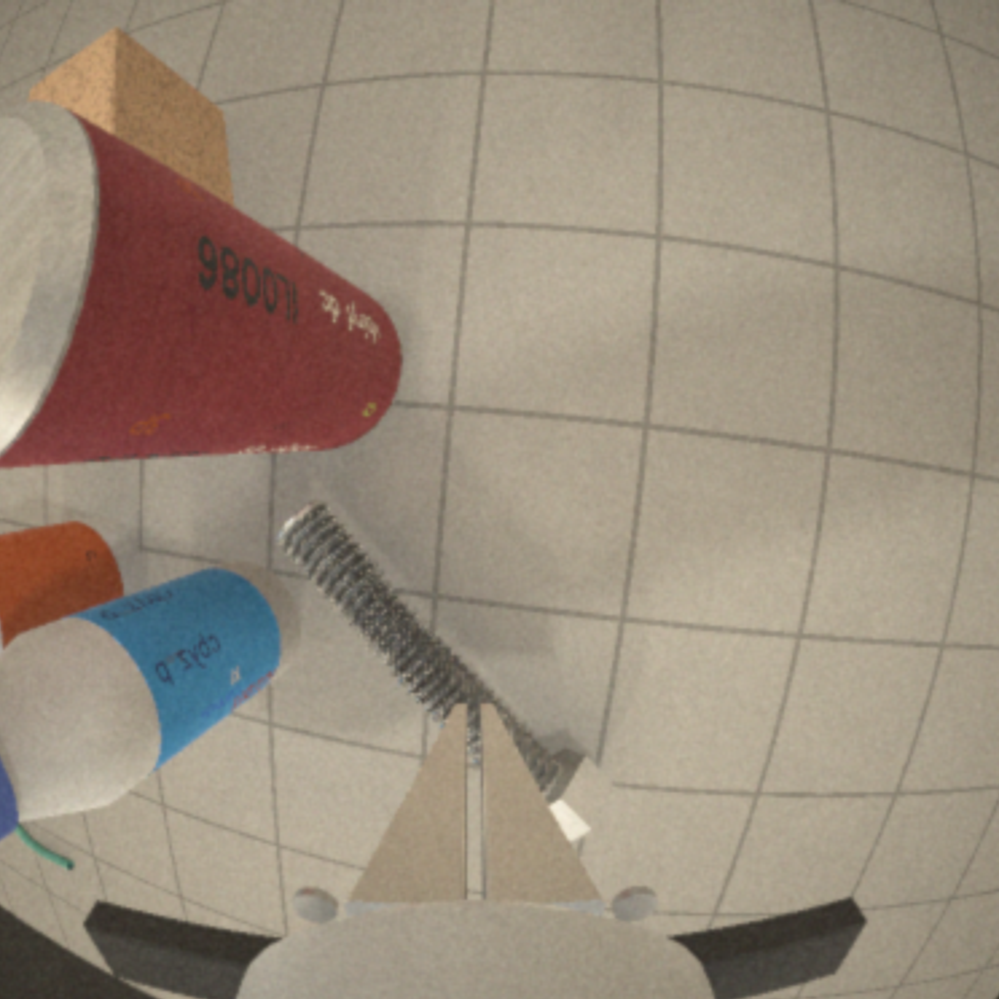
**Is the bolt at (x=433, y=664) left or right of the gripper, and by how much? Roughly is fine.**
About 1 cm to the left, I think.

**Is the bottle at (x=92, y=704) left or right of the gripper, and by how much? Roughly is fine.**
About 8 cm to the left, I think.

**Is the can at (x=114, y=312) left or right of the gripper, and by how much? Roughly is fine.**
About 4 cm to the left, I think.

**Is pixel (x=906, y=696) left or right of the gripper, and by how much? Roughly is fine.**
About 15 cm to the right, I think.

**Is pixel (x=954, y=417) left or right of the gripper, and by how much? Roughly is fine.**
About 16 cm to the right, I think.

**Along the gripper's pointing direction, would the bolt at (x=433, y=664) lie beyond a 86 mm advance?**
No.

